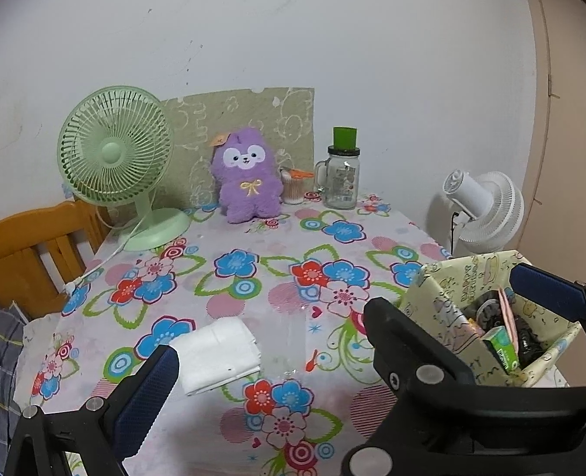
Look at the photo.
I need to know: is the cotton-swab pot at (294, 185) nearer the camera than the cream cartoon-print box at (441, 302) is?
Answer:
No.
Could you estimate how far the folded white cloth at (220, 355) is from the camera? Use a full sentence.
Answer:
The folded white cloth at (220, 355) appears at a camera distance of 24.8 cm.
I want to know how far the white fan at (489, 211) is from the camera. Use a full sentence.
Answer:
Judging by eye, the white fan at (489, 211) is 66.9 cm from the camera.
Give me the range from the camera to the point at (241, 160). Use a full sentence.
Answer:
Judging by eye, the point at (241, 160) is 55.5 cm from the camera.
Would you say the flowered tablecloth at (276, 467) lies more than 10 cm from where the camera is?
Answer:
Yes.
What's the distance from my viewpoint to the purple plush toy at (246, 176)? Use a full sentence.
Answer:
Judging by eye, the purple plush toy at (246, 176) is 54.8 cm from the camera.
